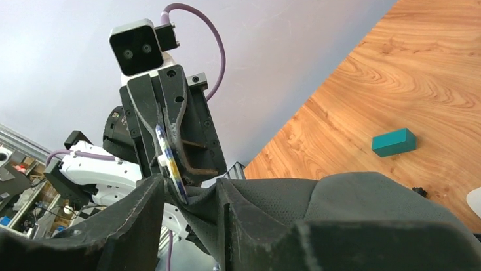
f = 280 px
<question>Before I do anything, I need to know how wide the teal block located at <394, 142> is.</question>
<answer>about 3.3 cm</answer>
